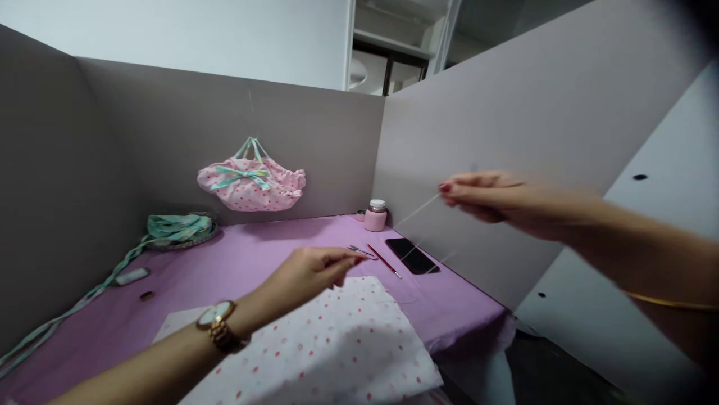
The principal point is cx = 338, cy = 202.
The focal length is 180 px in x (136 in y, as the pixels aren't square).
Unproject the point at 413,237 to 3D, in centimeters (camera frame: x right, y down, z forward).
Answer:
(25.9, 15.8, 60.2)

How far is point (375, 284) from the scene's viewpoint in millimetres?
402

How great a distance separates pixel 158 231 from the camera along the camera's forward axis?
0.52 meters

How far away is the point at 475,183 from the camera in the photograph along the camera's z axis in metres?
0.17

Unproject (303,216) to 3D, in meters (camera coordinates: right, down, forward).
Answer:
(-0.153, 0.082, 0.771)

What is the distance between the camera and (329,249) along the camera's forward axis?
0.641ft

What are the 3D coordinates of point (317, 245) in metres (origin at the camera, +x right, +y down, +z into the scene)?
(-0.066, 0.183, 0.568)

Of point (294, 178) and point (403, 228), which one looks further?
point (403, 228)

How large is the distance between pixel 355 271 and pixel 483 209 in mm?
362

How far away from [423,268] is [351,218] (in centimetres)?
37.3

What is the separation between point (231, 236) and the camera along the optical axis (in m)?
0.60

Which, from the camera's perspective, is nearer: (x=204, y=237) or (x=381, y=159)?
(x=204, y=237)

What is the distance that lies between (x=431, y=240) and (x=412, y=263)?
144 mm

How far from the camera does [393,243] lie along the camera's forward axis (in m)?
0.58

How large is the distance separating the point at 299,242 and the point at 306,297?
1.373 ft

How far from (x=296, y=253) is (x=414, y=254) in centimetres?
44.8

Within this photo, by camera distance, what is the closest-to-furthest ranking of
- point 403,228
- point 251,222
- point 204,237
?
point 204,237, point 403,228, point 251,222

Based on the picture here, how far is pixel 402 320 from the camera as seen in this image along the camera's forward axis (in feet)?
1.05

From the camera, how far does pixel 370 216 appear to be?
25.85 inches

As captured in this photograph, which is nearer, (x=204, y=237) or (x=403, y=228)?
(x=204, y=237)

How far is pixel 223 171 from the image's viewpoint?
1.511ft

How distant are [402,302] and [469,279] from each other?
278mm

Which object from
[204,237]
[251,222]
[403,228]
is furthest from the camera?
[251,222]
